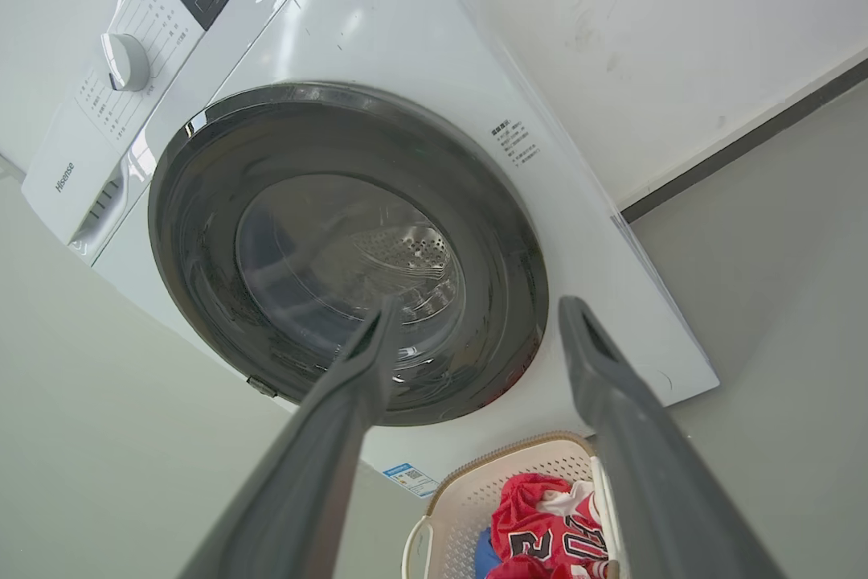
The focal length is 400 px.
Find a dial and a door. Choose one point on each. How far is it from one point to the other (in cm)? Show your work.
Dial: pixel (127, 59), depth ~ 37.5 cm
Door: pixel (348, 257), depth ~ 54.3 cm
Difference in the image plane ~ 25.0 cm
Depth difference = 54.3 - 37.5 = 16.8 cm
Distance = sqrt(difference in the image plane**2 + depth difference**2) = sqrt(25.0**2 + 16.8**2) = 30.1 cm
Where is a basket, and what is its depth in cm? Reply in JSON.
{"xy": [476, 491], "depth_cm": 64.2}
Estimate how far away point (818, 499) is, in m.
0.43
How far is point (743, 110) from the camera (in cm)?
89.1
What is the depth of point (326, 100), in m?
0.34
